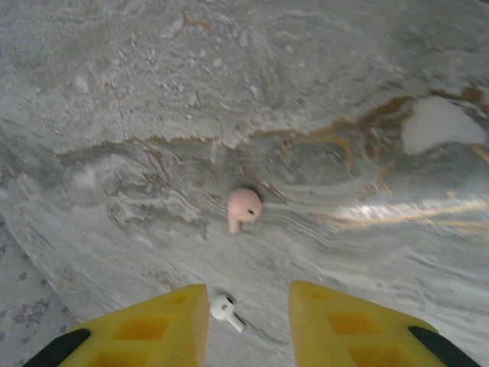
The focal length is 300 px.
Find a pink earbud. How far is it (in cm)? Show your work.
Pixel: (244, 207)
Opposite edges: (228, 211), (263, 209)
Span in the image = √((263 - 228)² + (211 - 209)²) = 35 px
Actual span ≈ 1.7 cm
Distance = focal length · actual span / span in the image = 300 · 1.7 / 35 = 14.6 cm
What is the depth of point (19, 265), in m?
0.473
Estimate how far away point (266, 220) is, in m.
0.150
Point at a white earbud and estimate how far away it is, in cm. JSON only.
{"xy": [224, 309], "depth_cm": 20.0}
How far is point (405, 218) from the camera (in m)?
0.112
